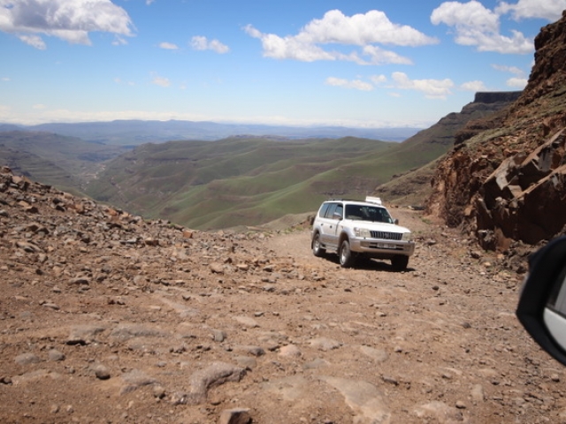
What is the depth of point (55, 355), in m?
4.76
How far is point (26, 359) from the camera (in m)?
4.58
